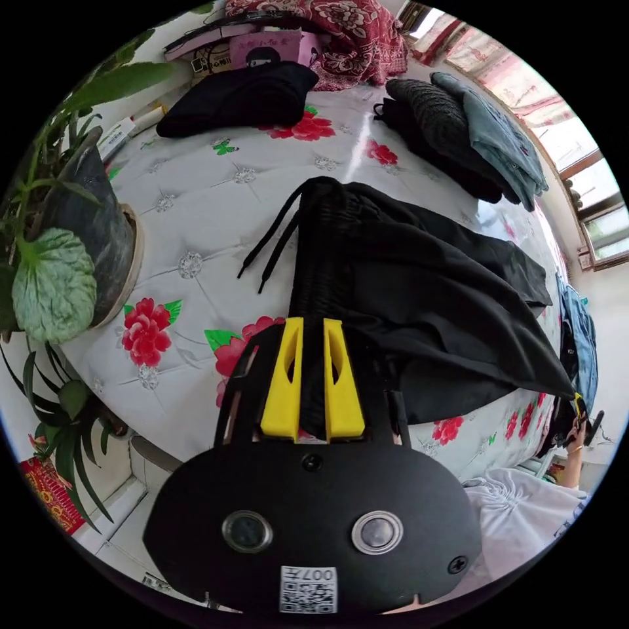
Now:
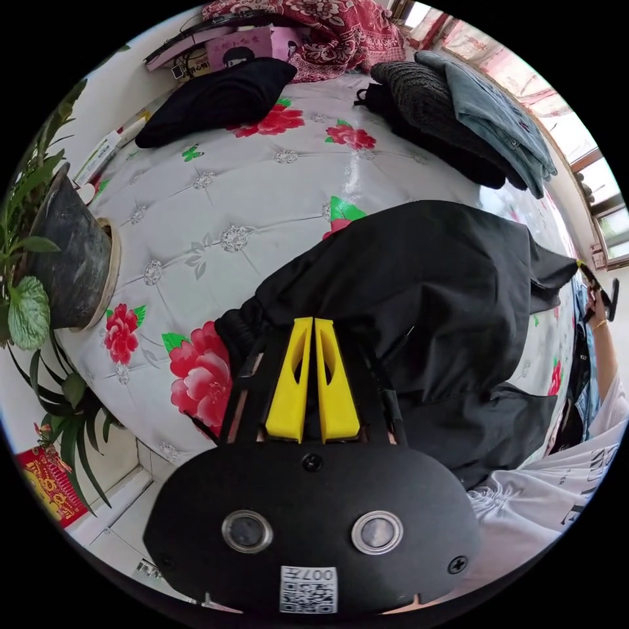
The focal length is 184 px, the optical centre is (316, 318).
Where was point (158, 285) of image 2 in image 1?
[198, 278]
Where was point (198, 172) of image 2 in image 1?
[237, 167]
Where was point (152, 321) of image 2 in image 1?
[191, 317]
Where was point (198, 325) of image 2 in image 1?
[250, 320]
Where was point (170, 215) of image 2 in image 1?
[208, 206]
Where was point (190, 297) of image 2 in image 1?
[241, 291]
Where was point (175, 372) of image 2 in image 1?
[223, 372]
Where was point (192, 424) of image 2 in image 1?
hidden
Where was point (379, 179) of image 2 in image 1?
[405, 194]
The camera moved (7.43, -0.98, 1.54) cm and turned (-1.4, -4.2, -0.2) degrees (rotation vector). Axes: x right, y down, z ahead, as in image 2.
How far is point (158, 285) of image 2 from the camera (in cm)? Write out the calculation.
Match in image 1: (198, 278)
Lens distortion: too large to triangulate
Depth ≈ 17.6 cm
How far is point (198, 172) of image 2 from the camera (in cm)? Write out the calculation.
Match in image 1: (237, 167)
Lens distortion: too large to triangulate
Depth ≈ 18.8 cm
